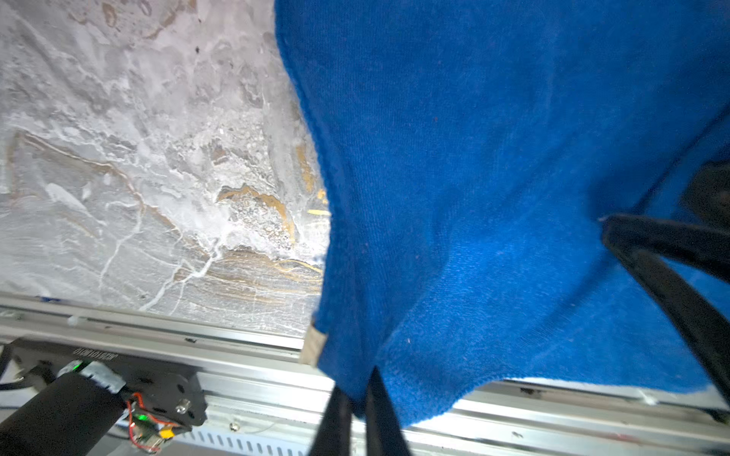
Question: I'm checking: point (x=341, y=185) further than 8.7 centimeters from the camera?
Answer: yes

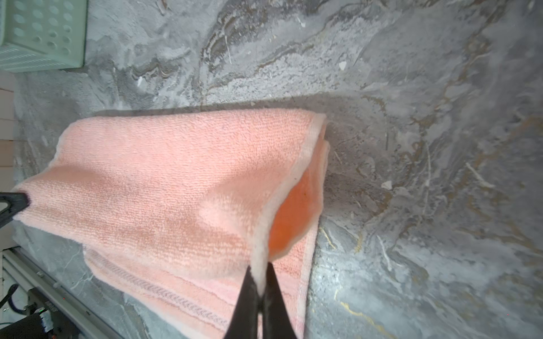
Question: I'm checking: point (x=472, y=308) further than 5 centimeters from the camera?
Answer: yes

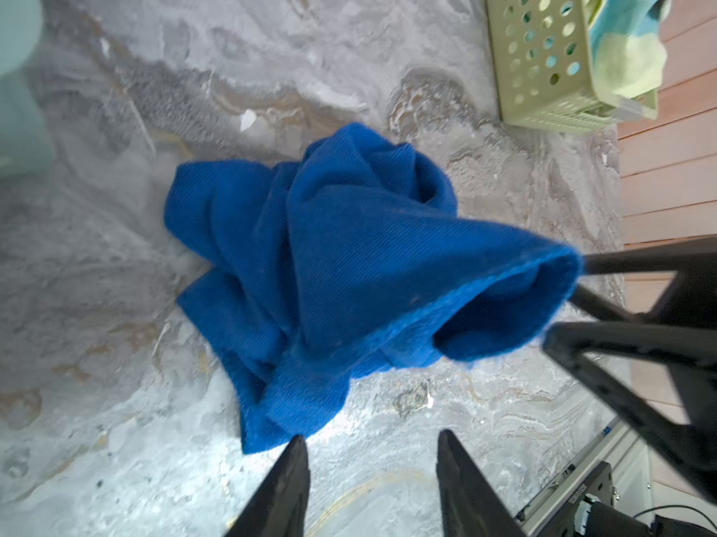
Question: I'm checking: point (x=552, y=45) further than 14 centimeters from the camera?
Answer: yes

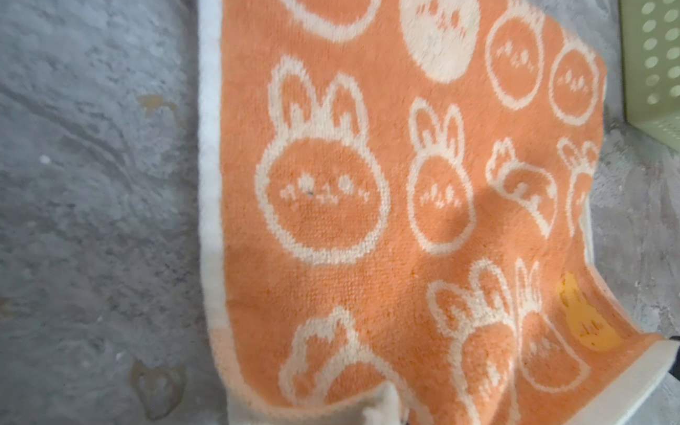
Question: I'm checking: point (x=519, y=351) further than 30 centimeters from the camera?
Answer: no

